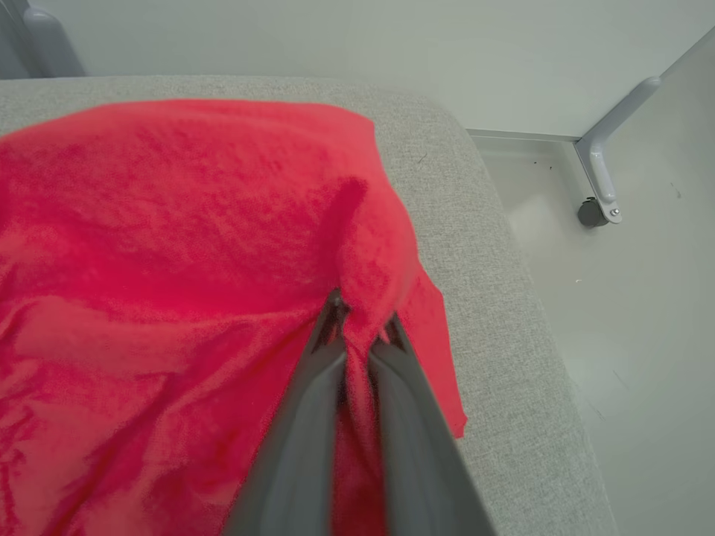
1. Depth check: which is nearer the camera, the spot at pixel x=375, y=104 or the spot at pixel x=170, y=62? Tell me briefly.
It's the spot at pixel x=375, y=104.
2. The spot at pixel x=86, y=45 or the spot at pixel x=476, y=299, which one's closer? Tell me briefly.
The spot at pixel x=476, y=299 is nearer.
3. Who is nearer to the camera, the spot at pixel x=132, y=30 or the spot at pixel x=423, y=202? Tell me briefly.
The spot at pixel x=423, y=202.
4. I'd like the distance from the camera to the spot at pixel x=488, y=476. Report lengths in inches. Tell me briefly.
Approximately 8.4 inches.
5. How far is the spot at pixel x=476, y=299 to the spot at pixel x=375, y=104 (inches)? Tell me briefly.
About 7.6 inches.
